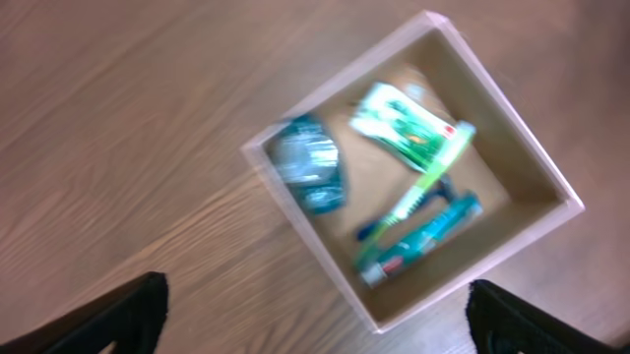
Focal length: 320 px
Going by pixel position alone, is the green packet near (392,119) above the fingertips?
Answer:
Yes.
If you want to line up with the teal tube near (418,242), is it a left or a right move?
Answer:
The answer is right.
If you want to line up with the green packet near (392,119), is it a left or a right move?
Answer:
The answer is right.
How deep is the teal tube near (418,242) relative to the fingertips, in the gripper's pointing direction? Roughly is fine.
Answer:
19 cm ahead.
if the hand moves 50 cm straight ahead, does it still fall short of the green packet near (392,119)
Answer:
No
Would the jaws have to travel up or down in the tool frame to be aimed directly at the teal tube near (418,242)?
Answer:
The gripper should go down.
